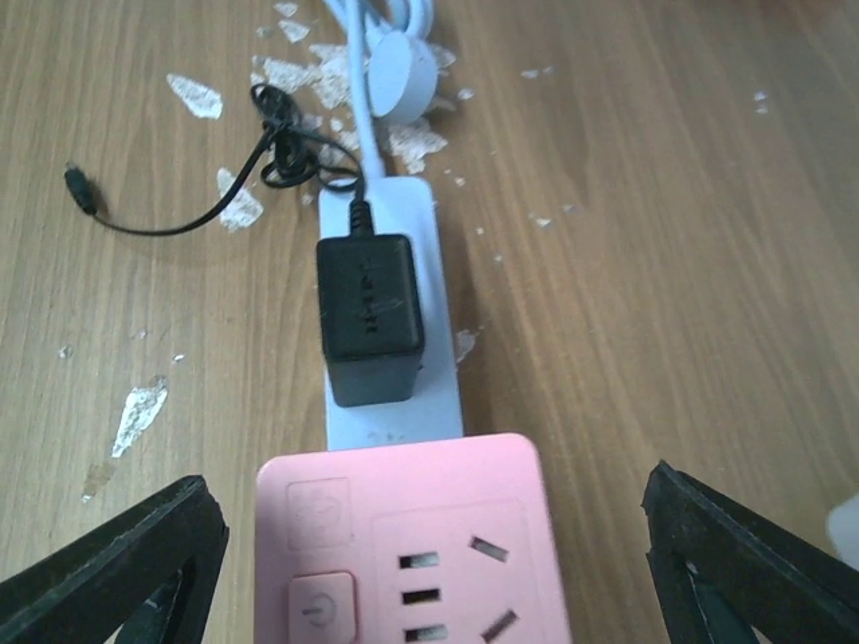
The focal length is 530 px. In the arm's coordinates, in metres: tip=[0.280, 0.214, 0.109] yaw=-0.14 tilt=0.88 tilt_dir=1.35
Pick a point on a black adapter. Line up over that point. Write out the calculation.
Black adapter: pixel (371, 321)
Going straight down, the gripper lands at: (429, 508)
Gap right in the picture: about -0.013 m
Gap up in the picture: about 0.046 m
Picture right, in the arm's axes = (cos(yaw), sin(yaw)) = (cos(-0.14), sin(-0.14)) = (0.990, -0.140)
Picture up, in the arm's axes = (-sin(yaw), cos(yaw)) = (0.140, 0.990)
Move = gap right * picture right + gap up * picture up = -0.013 * (0.990, -0.140) + 0.046 * (0.140, 0.990) = (-0.006, 0.047) m
Target = tip + move = (0.280, 0.214) + (-0.006, 0.047) = (0.274, 0.261) m
Distance to move = sqrt((-0.006)^2 + 0.047^2) = 0.047 m
Lined up before the move (within 0.02 m)? 0.047 >= 0.02, so no
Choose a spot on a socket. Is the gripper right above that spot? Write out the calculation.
Socket: pixel (395, 544)
Going straight down, the gripper lands at: (429, 508)
Gap right in the picture: about -0.006 m
Gap up in the picture: about -0.007 m
Picture right, in the arm's axes = (cos(yaw), sin(yaw)) = (cos(-0.14), sin(-0.14)) = (0.990, -0.140)
Picture up, in the arm's axes = (-sin(yaw), cos(yaw)) = (0.140, 0.990)
Move = gap right * picture right + gap up * picture up = -0.006 * (0.990, -0.140) + (-0.007) * (0.140, 0.990) = (-0.007, -0.006) m
Target = tip + move = (0.280, 0.214) + (-0.007, -0.006) = (0.273, 0.208) m
Distance to move = sqrt((-0.007)^2 + (-0.006)^2) = 0.009 m
Lined up (within 0.02 m)? 0.009 < 0.02, so yes
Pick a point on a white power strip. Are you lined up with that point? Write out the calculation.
White power strip: pixel (400, 200)
Going straight down, the gripper lands at: (429, 508)
Gap right in the picture: about -0.005 m
Gap up in the picture: about 0.115 m
Picture right, in the arm's axes = (cos(yaw), sin(yaw)) = (cos(-0.14), sin(-0.14)) = (0.990, -0.140)
Picture up, in the arm's axes = (-sin(yaw), cos(yaw)) = (0.140, 0.990)
Move = gap right * picture right + gap up * picture up = -0.005 * (0.990, -0.140) + 0.115 * (0.140, 0.990) = (0.011, 0.115) m
Target = tip + move = (0.280, 0.214) + (0.011, 0.115) = (0.291, 0.329) m
Distance to move = sqrt(0.011^2 + 0.115^2) = 0.116 m
Lined up (within 0.02 m)? 0.116 >= 0.02, so no
